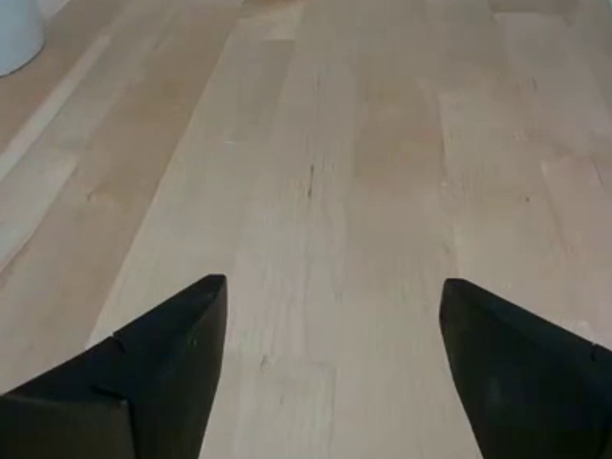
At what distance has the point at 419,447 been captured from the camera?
0.167m

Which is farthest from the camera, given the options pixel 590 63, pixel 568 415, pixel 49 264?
pixel 590 63

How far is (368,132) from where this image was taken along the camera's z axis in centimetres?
27.8

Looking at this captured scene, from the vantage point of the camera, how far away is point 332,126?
0.283 meters

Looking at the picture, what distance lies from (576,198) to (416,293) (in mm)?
100

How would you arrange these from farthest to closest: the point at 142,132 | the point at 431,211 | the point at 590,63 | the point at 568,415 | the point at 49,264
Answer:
the point at 590,63, the point at 142,132, the point at 431,211, the point at 49,264, the point at 568,415

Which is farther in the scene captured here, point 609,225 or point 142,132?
point 142,132

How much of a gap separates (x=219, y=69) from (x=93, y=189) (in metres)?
0.123

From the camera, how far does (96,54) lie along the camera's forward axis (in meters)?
0.339

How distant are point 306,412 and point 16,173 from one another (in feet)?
0.633

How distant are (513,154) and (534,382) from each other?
0.216 meters

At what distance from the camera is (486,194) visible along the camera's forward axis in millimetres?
246

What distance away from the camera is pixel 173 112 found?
0.293m

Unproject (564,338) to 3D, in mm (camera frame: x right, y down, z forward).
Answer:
(38, 16, 77)

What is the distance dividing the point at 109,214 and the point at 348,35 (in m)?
0.214

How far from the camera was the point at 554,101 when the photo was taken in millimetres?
299

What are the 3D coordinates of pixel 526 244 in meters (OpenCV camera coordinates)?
(0.096, 0.006, 0.225)

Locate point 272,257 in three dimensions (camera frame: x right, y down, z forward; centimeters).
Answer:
(-1.4, 1.2, 21.9)

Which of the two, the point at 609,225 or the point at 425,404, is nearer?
the point at 425,404

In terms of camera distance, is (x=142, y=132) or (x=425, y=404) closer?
(x=425, y=404)

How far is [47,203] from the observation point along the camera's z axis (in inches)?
9.52

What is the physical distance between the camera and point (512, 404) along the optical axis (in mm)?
79

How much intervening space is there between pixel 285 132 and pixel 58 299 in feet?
0.466
